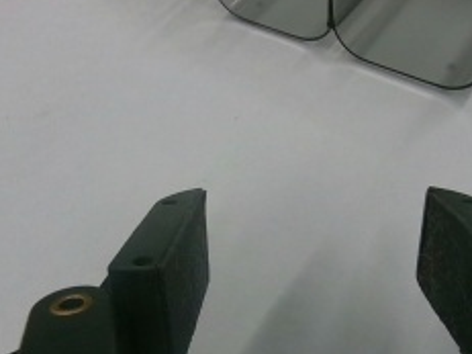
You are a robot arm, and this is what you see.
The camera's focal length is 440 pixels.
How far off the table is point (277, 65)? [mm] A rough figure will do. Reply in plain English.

Point (277, 65) is 0 mm above the table.

